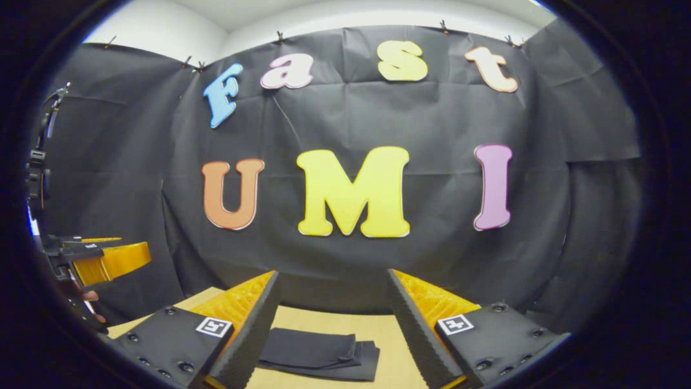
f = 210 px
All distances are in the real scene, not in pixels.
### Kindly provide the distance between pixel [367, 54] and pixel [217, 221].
39 inches

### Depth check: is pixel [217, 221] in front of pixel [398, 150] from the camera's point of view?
no

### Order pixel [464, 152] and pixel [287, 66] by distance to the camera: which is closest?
pixel [464, 152]

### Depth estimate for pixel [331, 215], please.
26 inches

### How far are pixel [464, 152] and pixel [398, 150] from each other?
9 inches

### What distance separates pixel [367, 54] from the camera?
26 inches

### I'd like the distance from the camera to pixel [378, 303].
24 inches

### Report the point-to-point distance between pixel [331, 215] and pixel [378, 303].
15 inches

